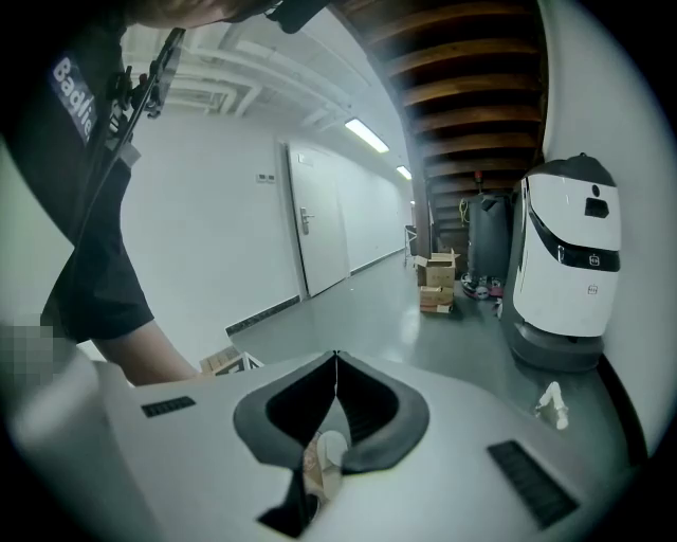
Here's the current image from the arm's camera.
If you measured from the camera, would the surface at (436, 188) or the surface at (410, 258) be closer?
The nearer to the camera, of the surface at (436, 188) and the surface at (410, 258), is the surface at (436, 188).
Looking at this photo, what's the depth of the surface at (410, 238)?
The estimated depth of the surface at (410, 238) from the camera is 2.79 m.
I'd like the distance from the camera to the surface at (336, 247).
The surface at (336, 247) lies at roughly 2.34 m from the camera.
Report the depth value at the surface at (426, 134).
Along the camera's viewing axis, the surface at (426, 134) is 1.09 m out.
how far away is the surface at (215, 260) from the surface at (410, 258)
In the real scene, the surface at (410, 258) and the surface at (215, 260) are separated by 3.23 m, point to point.
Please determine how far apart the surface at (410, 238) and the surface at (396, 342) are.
The surface at (396, 342) lies at a distance from the surface at (410, 238) of about 2.29 m.
